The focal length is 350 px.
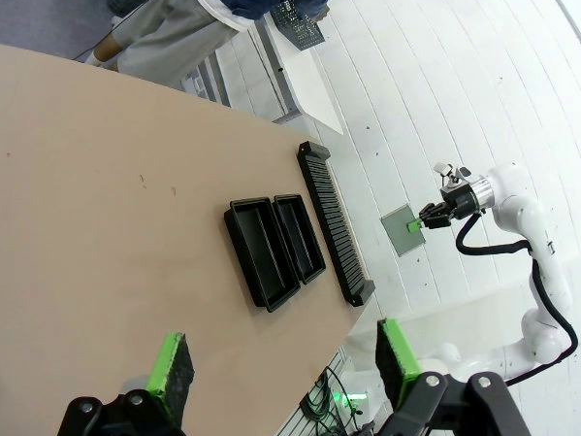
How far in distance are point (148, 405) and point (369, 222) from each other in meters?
2.099

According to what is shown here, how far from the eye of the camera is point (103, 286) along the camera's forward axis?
32.8 centimetres

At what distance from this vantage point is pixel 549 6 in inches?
57.41

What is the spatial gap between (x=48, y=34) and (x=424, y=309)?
263.8 centimetres

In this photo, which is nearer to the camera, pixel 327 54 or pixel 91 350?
pixel 91 350

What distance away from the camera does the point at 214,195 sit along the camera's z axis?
56.7 centimetres

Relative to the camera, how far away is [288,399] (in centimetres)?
55.0

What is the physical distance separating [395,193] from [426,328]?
872 millimetres

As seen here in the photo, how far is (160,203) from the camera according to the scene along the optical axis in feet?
1.473

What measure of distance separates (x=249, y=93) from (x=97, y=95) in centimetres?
226.8

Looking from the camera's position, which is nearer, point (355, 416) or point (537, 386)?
point (355, 416)

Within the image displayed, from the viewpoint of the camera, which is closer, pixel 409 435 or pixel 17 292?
pixel 409 435

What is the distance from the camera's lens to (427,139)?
1920 millimetres

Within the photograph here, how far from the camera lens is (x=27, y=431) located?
19.1 cm

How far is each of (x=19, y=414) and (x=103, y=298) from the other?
0.155 m

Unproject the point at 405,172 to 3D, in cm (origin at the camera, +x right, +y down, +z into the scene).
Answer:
(68.7, -27.3, 199.2)

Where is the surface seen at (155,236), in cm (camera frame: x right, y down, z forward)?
(-17.2, 2.3, 42.2)

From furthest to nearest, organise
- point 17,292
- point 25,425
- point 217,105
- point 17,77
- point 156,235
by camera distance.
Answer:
1. point 217,105
2. point 156,235
3. point 17,77
4. point 17,292
5. point 25,425

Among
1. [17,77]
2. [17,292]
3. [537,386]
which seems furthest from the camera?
[537,386]

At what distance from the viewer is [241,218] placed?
608 mm

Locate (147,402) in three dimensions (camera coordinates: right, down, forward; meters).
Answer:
(-0.044, 0.057, 0.091)

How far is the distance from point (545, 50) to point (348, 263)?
6.138ft

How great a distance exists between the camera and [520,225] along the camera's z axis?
2.266ft
